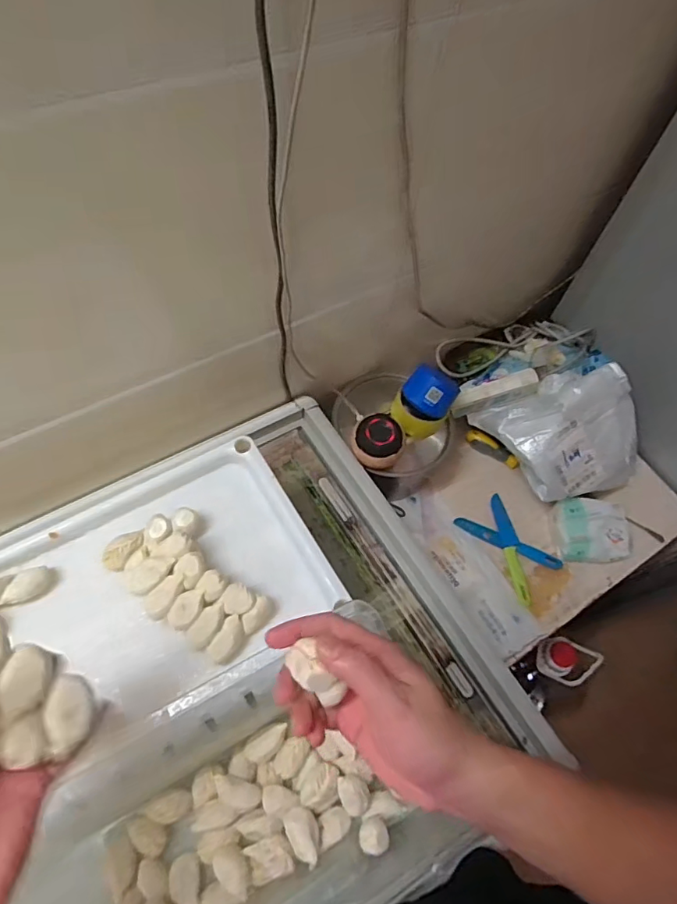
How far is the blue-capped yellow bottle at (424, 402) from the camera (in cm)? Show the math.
Edges: (447, 375), (405, 437)
Real span across the view ≈ 11.8 cm
Span in pixels = √((447 - 405)² + (437 - 375)²) = 75 px
Focal length ≈ 520 px
Depth = focal length × real span / span in pixels = 520 × 11.8 / 75 = 81.8 cm
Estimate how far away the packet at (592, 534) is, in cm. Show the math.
Edges: (555, 530), (630, 530)
Real span across the view ≈ 12.7 cm
Span in pixels = 630 - 555 = 75 px
Depth = focal length × real span / span in pixels = 520 × 12.7 / 75 = 88.1 cm
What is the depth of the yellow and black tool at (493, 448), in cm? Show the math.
Edges: (465, 435), (518, 463)
Real span across the view ≈ 11.0 cm
Span in pixels = √((518 - 465)² + (463 - 435)²) = 60 px
Depth = focal length × real span / span in pixels = 520 × 11.0 / 60 = 95.3 cm
